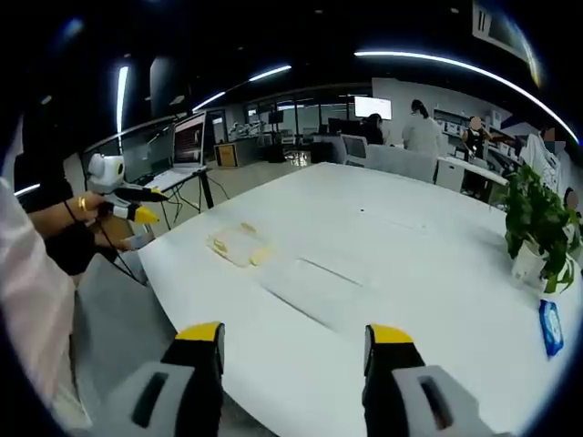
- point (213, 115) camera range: 4604 millimetres
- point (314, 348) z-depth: 242 millimetres
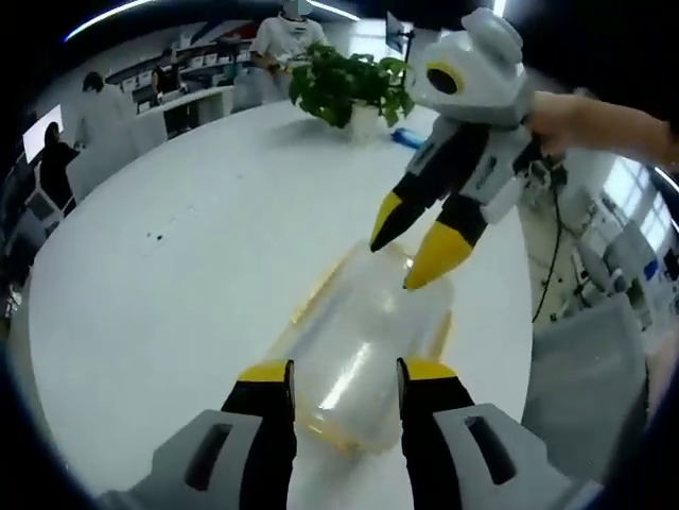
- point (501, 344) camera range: 229 millimetres
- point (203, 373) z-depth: 171 millimetres
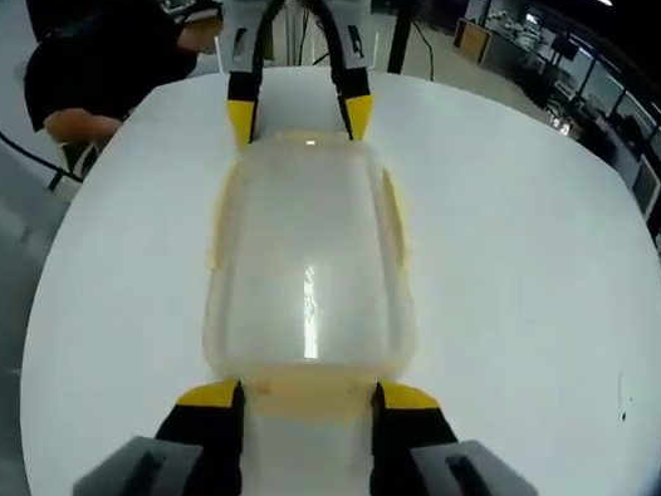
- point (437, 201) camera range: 190 millimetres
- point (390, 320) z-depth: 137 millimetres
